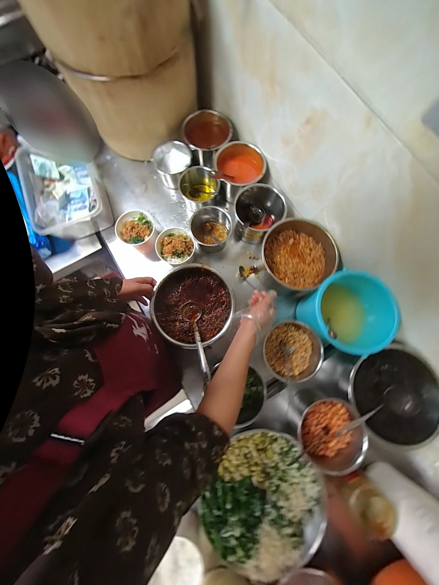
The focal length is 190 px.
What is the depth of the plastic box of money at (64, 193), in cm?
65.2
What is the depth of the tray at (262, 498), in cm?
46.5
